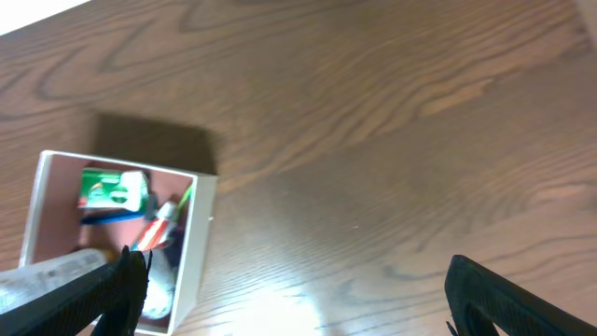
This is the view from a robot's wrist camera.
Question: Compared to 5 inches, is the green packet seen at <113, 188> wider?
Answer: Nope.

